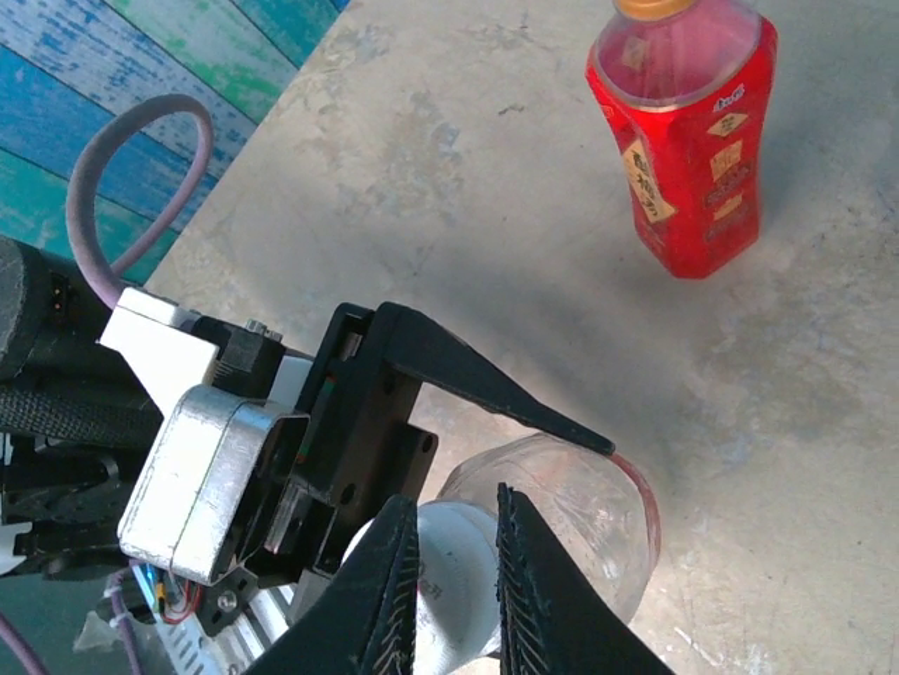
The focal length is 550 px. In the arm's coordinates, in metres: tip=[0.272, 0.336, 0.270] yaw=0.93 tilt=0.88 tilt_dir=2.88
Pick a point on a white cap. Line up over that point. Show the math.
White cap: at (457, 574)
Going straight down, the gripper lands at: (480, 521)
Offset right in the image ~ -0.003 m
Offset up in the image ~ -0.010 m
Image right, in the arm's axes = (cos(yaw), sin(yaw)) = (cos(0.93), sin(0.93)) = (0.598, 0.802)
Image up, in the arm's axes = (-sin(yaw), cos(yaw)) = (-0.802, 0.598)
Move = offset right * image right + offset up * image up = -0.003 * (0.598, 0.802) + (-0.010) * (-0.802, 0.598) = (0.006, -0.008) m
New position = tip + move = (0.272, 0.336) + (0.006, -0.008) = (0.278, 0.328) m
Distance to move = sqrt(0.006**2 + (-0.008)**2) = 0.010 m
Already lined up (within 0.02 m)? 0.010 < 0.02, so yes
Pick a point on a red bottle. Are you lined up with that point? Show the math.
Red bottle: at (684, 155)
Going straight down, the gripper lands at: (480, 521)
Offset right in the image ~ 0.048 m
Offset up in the image ~ 0.138 m
Image right, in the arm's axes = (cos(yaw), sin(yaw)) = (cos(0.93), sin(0.93)) = (0.598, 0.802)
Image up, in the arm's axes = (-sin(yaw), cos(yaw)) = (-0.802, 0.598)
Move = offset right * image right + offset up * image up = 0.048 * (0.598, 0.802) + 0.138 * (-0.802, 0.598) = (-0.082, 0.121) m
New position = tip + move = (0.272, 0.336) + (-0.082, 0.121) = (0.190, 0.457) m
Distance to move = sqrt((-0.082)**2 + 0.121**2) = 0.146 m
Lined up (within 0.02 m)? 0.146 >= 0.02, so no
